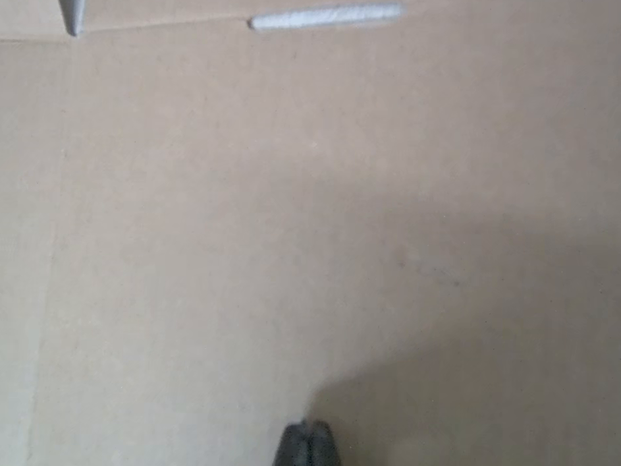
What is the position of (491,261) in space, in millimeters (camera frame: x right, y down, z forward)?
(38, 5, 93)

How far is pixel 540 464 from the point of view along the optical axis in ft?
0.291

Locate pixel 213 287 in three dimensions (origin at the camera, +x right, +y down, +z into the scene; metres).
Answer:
(-0.024, 0.012, 0.111)

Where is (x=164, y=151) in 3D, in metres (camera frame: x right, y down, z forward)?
(-0.039, -0.021, 0.118)

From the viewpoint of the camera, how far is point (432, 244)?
0.097 m

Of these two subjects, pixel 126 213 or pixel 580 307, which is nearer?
pixel 580 307

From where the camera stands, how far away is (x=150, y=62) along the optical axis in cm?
12.2

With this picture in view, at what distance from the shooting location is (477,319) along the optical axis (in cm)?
9.3

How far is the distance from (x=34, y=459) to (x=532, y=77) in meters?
0.152

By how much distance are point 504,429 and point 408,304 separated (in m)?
0.029

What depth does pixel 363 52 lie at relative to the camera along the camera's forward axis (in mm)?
104

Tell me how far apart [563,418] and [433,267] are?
0.035 m

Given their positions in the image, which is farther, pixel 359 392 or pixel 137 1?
pixel 137 1

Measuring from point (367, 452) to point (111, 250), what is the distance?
80mm

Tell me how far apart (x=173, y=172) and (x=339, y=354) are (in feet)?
0.199

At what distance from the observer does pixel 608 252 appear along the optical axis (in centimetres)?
8.7

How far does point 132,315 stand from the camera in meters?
0.117

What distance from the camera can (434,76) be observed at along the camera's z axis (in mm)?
99

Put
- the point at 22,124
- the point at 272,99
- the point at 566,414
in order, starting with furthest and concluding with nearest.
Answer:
the point at 22,124
the point at 272,99
the point at 566,414

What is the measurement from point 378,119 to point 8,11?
0.122 meters

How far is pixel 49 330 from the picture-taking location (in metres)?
0.124

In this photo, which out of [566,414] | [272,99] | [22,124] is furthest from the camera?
[22,124]
